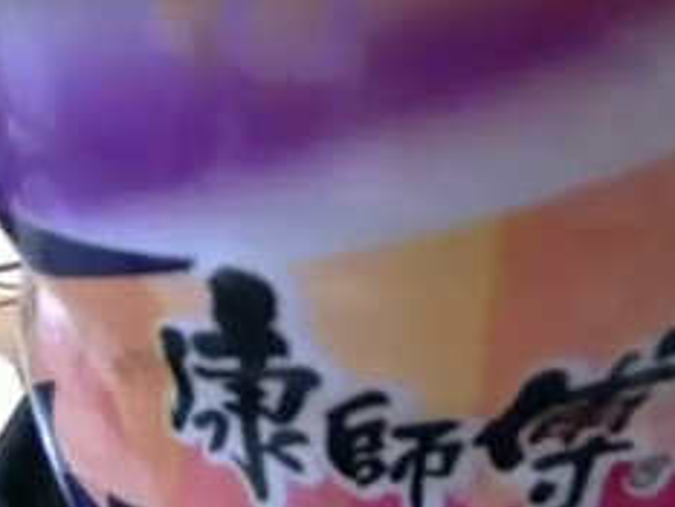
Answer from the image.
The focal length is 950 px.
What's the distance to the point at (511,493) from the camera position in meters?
0.059 m
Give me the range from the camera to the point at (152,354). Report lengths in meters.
0.057 m
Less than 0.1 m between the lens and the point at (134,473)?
yep
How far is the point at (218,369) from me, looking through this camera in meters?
0.056 m
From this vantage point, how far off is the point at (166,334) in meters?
0.057 m
